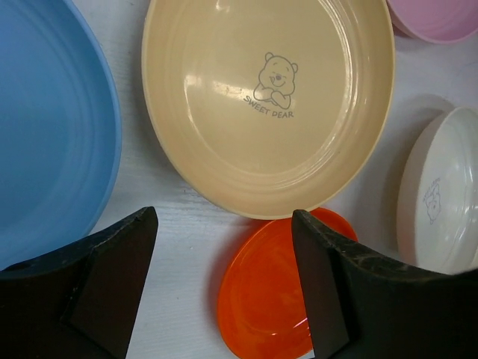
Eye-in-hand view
Distance of the red-orange plate at column 261, row 310 from the gripper fingertips?
A) 6.0 in
B) 3.1 in

A)

I need to line up with the round light blue plate at column 60, row 119. How far sideways?
A) 3.7 in to the right
B) 3.7 in to the left

B)

Tell me how far the end effector's fingertips are from the yellow plate at column 267, row 93.
A) 4.5 in
B) 2.7 in
C) 7.4 in

A)

